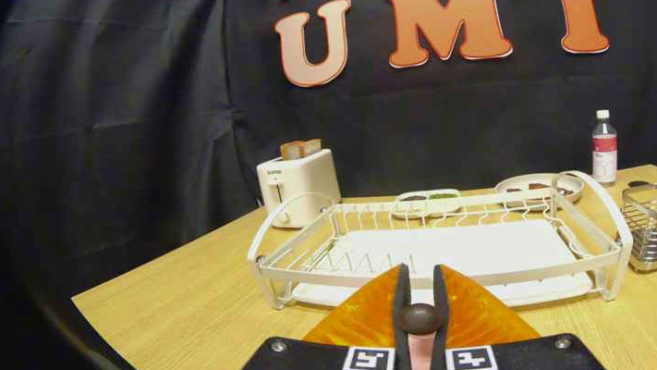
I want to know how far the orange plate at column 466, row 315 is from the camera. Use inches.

It's roughly 3.7in from the lens.

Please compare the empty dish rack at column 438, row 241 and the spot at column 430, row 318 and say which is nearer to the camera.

the spot at column 430, row 318

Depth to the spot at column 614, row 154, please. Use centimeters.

It's 43.8cm away.

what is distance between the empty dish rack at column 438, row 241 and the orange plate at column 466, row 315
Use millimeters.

388mm

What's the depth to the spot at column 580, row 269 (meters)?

It's roughly 0.196m from the lens.

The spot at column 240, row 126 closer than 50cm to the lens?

no

